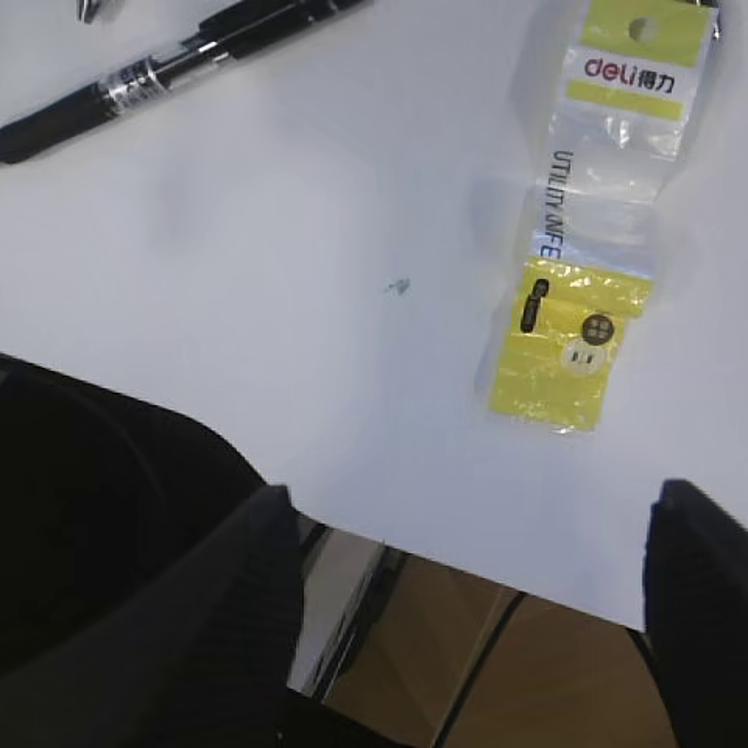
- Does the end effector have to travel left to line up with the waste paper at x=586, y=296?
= no
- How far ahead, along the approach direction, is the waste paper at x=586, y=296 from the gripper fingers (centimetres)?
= 12.0
